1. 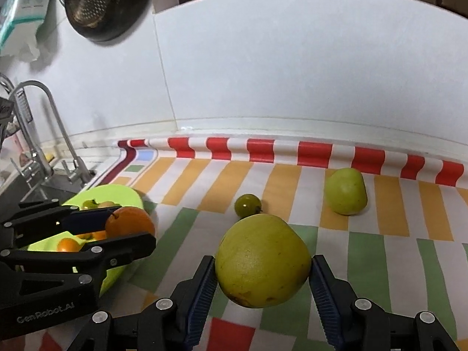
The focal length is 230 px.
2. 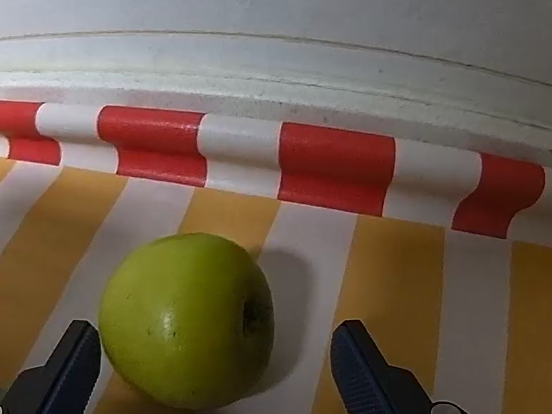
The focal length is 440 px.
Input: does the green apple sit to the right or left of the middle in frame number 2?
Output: left
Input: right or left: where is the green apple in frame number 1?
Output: right
